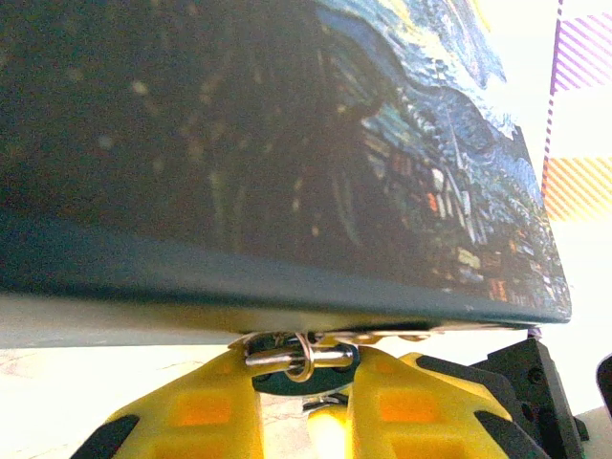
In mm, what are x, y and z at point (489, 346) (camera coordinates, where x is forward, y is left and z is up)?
(399, -202, -124)

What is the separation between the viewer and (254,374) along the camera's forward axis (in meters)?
0.078

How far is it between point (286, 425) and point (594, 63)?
55.9 centimetres

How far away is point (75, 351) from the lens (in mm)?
125

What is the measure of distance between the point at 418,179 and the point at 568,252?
1.878ft

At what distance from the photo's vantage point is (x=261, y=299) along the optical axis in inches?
1.63

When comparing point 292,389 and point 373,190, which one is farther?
point 292,389

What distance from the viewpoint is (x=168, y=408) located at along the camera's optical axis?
0.213ft

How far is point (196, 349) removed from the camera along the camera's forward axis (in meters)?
0.157

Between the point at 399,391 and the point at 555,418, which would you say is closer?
the point at 399,391

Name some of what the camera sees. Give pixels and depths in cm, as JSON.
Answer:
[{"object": "night-sky tin", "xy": [287, 143], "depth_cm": 4.8}, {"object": "padlock", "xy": [279, 360], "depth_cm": 8.0}]

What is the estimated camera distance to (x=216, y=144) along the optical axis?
0.041 meters

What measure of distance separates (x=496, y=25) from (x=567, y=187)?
0.297 metres

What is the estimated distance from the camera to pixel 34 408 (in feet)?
0.391

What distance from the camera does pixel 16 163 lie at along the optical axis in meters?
0.029

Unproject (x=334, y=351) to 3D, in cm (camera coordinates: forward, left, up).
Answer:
(8.4, -0.8, -2.7)

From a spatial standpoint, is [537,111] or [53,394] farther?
[537,111]

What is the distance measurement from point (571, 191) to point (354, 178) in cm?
57.8
